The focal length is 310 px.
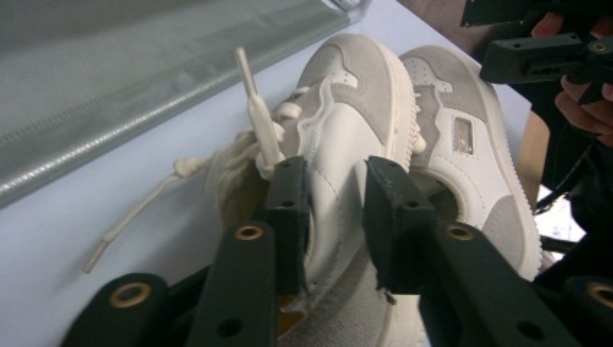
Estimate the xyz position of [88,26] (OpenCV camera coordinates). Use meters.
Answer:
(-0.132, -0.089, 0.189)

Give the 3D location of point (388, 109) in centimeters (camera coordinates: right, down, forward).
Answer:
(3.5, -2.8, 13.6)

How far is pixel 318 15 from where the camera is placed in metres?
0.29

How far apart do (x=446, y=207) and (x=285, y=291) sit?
95mm

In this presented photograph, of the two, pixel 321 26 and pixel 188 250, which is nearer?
pixel 188 250

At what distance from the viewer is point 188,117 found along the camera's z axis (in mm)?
183

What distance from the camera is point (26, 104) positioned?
14.9 centimetres

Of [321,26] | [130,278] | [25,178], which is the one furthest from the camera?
[321,26]

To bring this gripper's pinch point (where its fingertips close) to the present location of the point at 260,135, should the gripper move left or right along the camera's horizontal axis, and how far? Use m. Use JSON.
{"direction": "left", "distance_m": 0.026}

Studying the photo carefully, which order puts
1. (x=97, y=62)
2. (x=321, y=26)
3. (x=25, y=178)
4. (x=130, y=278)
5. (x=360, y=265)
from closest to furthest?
(x=130, y=278), (x=360, y=265), (x=25, y=178), (x=97, y=62), (x=321, y=26)

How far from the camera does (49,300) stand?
0.379 feet

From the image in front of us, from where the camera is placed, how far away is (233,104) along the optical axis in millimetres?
200

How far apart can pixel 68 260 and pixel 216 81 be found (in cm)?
12.6

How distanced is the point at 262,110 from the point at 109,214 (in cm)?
8.8

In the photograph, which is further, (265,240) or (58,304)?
(58,304)

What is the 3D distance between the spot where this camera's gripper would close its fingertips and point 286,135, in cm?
3.2

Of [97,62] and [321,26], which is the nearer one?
[97,62]

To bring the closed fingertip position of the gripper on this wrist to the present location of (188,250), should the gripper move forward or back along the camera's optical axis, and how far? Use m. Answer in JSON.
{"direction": "forward", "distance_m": 0.031}

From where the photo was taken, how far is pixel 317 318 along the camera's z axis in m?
0.09

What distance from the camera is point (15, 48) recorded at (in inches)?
6.42

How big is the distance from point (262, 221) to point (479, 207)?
0.11 metres

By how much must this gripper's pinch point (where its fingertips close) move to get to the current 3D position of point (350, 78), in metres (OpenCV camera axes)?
(0.011, -0.048, 0.040)

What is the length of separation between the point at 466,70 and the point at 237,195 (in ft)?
0.53

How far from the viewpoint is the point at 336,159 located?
109 mm

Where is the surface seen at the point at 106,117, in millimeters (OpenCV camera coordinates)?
(-103, -29, 160)

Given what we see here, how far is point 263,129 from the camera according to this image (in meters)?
0.11

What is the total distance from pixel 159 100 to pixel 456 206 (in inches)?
6.47
